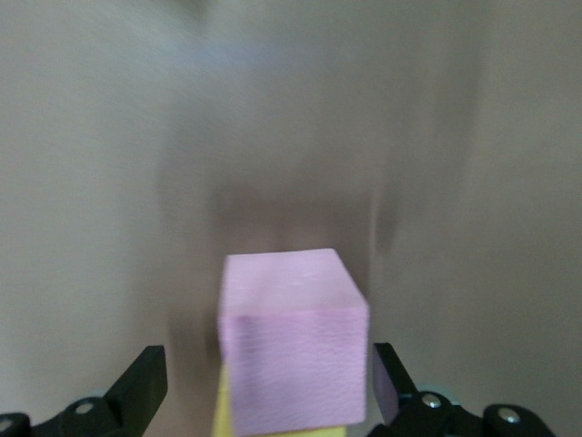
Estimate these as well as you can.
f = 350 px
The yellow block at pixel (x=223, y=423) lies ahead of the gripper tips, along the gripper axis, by 1.1 centimetres.
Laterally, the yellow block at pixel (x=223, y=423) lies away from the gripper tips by 2.5 centimetres left.
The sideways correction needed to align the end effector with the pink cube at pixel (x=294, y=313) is 1.1 centimetres right.
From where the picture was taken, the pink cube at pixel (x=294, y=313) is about 13.7 centimetres away.
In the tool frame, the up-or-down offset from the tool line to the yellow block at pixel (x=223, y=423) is 4.7 centimetres down.
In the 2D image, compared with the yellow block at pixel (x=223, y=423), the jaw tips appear higher.
